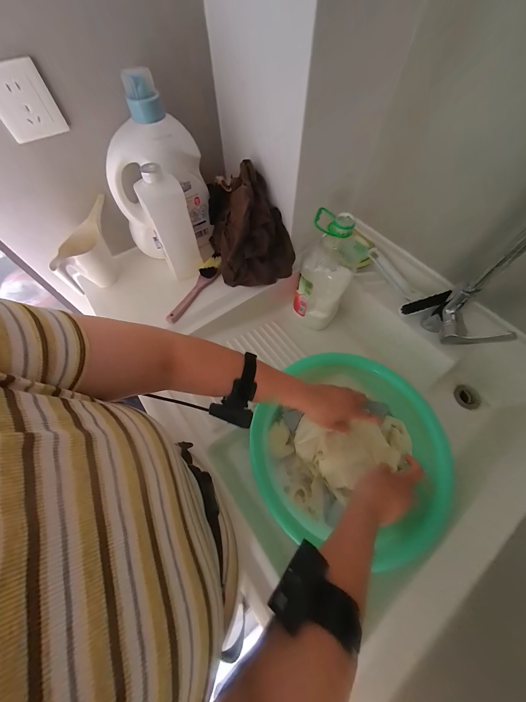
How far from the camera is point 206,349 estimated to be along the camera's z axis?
0.360 metres

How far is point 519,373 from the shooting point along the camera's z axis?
0.532 m

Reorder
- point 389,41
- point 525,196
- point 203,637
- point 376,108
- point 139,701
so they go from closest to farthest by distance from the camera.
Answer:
point 139,701, point 203,637, point 389,41, point 376,108, point 525,196

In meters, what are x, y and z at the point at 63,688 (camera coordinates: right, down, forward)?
(-0.097, 0.164, 0.117)

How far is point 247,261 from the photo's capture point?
0.568m

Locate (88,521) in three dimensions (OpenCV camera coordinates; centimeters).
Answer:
(-11.6, 11.3, 16.1)

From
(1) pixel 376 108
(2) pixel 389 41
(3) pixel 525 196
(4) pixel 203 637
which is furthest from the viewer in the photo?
(3) pixel 525 196

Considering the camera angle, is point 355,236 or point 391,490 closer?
point 391,490

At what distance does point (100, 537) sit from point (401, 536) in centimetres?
42.4

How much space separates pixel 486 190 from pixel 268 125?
19.19 inches

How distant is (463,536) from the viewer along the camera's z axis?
1.294 feet

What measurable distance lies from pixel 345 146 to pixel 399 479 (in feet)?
2.071

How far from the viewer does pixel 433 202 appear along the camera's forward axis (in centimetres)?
56.9

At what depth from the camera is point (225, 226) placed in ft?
1.900

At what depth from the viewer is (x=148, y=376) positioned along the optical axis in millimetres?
315

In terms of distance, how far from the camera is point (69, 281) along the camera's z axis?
1.672 ft

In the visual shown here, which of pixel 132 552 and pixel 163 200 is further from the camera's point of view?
pixel 163 200

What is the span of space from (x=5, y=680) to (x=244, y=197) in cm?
63.5

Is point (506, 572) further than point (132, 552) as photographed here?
Yes

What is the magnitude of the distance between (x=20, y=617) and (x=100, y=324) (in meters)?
0.234

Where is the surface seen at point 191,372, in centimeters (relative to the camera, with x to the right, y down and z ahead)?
(-10.2, 3.0, 34.4)

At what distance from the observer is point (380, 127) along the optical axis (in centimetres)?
47.4

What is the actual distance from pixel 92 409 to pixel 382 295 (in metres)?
0.593
